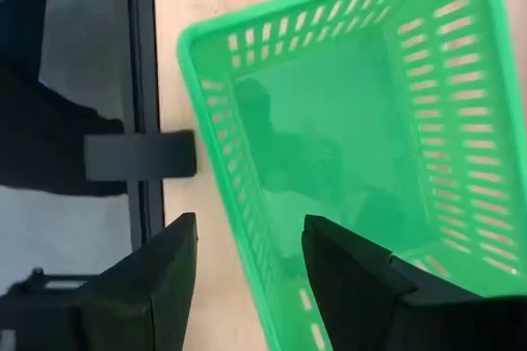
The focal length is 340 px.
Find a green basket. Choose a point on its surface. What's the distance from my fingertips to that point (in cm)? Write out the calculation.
Where the fingertips would meet: at (254, 225), depth ≈ 10.9 cm
Green basket: at (352, 83), depth ≈ 17.2 cm
Forward = object depth − fingertip depth = 17.2 − 10.9 = 6.3 cm
Right of the fingertips ≈ 5.6 cm
Down from the fingertips ≈ -6.2 cm
Distance = √(forward² + right² + down²) = √(6.3² + 5.6² + (-6.2)²) = 10.5 cm
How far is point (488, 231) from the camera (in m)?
0.151
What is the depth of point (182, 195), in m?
0.186
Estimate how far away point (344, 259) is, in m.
0.078
